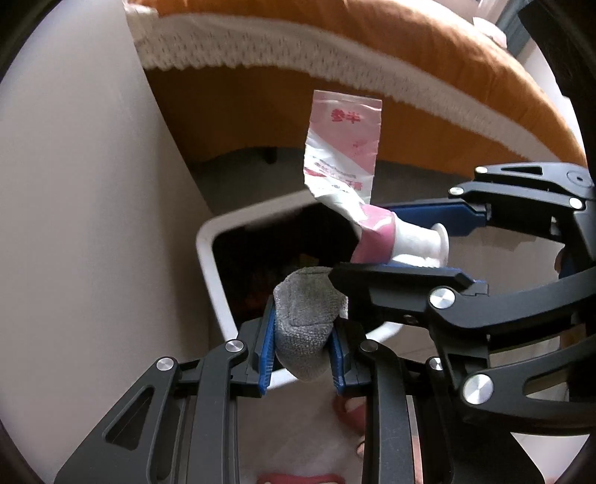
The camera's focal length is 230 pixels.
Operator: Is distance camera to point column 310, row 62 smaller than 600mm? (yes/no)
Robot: Yes
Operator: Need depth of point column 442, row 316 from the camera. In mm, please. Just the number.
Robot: 47
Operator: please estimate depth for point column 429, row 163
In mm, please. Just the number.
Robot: 510
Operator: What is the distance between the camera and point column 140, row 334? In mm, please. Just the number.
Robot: 179
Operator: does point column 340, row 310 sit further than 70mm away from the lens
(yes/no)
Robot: Yes
